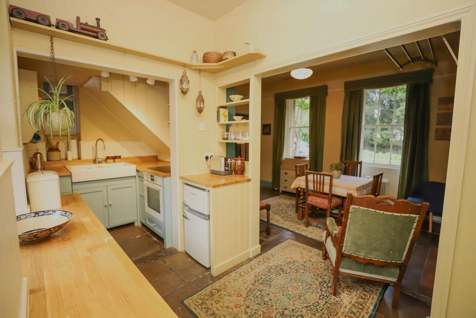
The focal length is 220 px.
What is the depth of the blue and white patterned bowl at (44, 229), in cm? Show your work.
Opposite edges: (17, 223), (73, 215)
Real span ≈ 35.3 cm
Span in pixels = sqrt((73 - 17)^2 + (223 - 215)^2) = 57 px
Depth = focal length * real span / span in pixels = 220 * 35.3 / 57 = 136.2 cm
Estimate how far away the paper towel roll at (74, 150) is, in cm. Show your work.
Opposite edges: (73, 138), (74, 159)
Real span ≈ 32.3 cm
Span in pixels = sqrt((74 - 73)^2 + (159 - 138)^2) = 21 px
Depth = focal length * real span / span in pixels = 220 * 32.3 / 21 = 338.4 cm
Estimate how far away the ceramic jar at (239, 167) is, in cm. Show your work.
Opposite edges: (238, 156), (238, 176)
Real span ≈ 22.2 cm
Span in pixels = 176 - 156 = 20 px
Depth = focal length * real span / span in pixels = 220 * 22.2 / 20 = 244.2 cm
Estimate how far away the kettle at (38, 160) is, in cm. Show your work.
Opposite edges: (37, 151), (37, 171)
Real span ≈ 26.0 cm
Span in pixels = 171 - 151 = 20 px
Depth = focal length * real span / span in pixels = 220 * 26.0 / 20 = 286.0 cm
